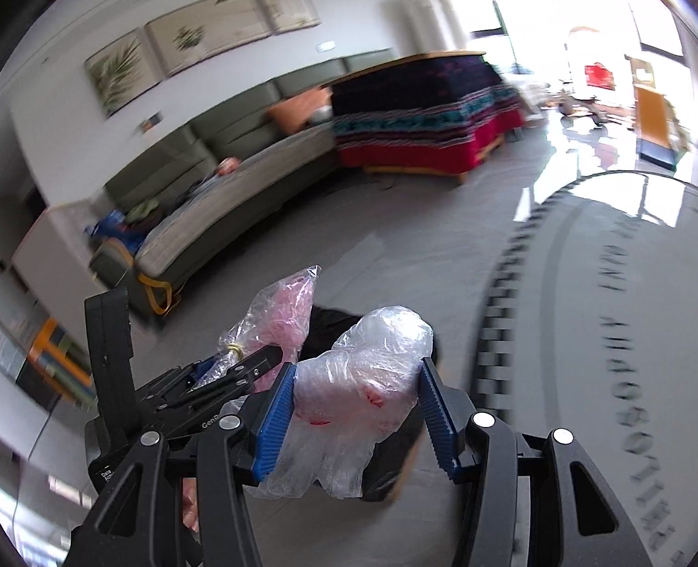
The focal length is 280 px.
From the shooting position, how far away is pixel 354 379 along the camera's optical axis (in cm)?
10.6

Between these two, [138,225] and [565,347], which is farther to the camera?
[138,225]

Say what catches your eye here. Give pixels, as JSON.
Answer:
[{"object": "clear bag", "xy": [366, 373]}]

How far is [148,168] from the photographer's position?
56.92 inches

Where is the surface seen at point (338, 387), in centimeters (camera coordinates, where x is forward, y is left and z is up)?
(10.7, 0.4, -4.1)

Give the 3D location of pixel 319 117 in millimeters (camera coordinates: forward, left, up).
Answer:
(1702, 207, 1147)

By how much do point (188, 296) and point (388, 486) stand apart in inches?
58.87

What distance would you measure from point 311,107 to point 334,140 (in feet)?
1.777

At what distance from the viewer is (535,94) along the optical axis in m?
1.371

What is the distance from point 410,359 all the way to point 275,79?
2.526 m

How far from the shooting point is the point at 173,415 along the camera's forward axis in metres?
0.114

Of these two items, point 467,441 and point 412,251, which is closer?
point 467,441

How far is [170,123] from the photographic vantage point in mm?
1563

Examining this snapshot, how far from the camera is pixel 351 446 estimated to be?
0.119 meters

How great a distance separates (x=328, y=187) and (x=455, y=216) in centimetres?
99.7

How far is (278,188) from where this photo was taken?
1510 mm

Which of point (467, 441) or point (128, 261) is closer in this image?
point (467, 441)

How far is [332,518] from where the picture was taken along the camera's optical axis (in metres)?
0.434
